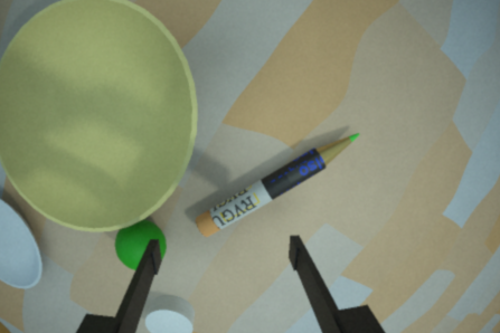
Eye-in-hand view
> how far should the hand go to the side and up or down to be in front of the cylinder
5cm left and 10cm down
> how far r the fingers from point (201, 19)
~15cm
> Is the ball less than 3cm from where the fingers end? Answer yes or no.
no
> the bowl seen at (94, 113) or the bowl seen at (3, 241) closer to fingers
the bowl seen at (94, 113)
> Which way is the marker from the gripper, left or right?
right
